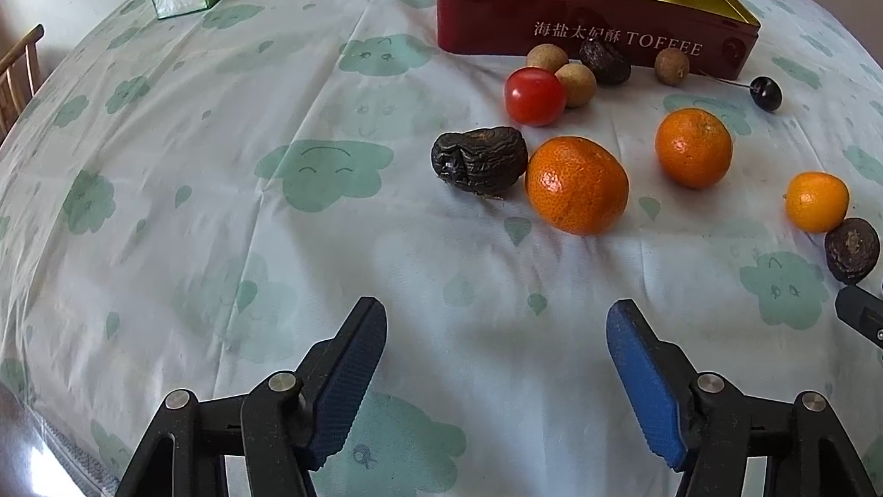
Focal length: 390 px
Input: In a Ken Burns effect going from the dark cherry located at <765, 91> to the red tomato located at <533, 93>, does the view drift left or right?
Output: left
Input: Suppose a camera move to centre the dark cherry located at <765, 91> is too large. Which side of centre will the dark cherry located at <765, 91> end up on, right or left?
Output: left
